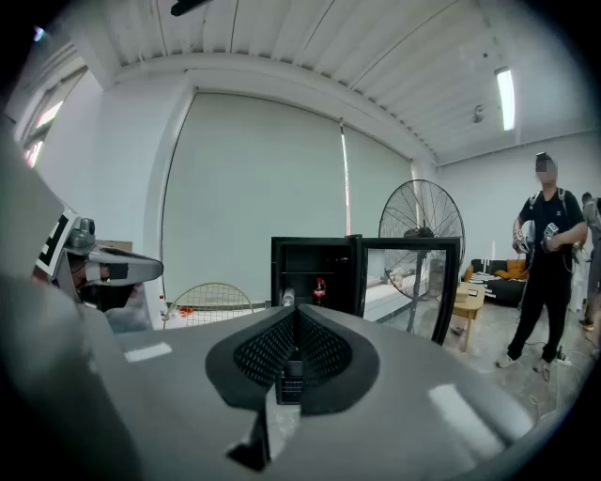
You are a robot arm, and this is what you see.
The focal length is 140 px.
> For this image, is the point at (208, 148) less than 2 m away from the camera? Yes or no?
yes
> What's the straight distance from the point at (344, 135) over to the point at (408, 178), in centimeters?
153.6 cm
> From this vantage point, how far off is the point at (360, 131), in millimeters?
1681 mm
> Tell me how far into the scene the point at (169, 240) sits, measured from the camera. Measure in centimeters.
91.0 cm
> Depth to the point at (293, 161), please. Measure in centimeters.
130.4 cm
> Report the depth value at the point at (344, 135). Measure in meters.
1.572 m
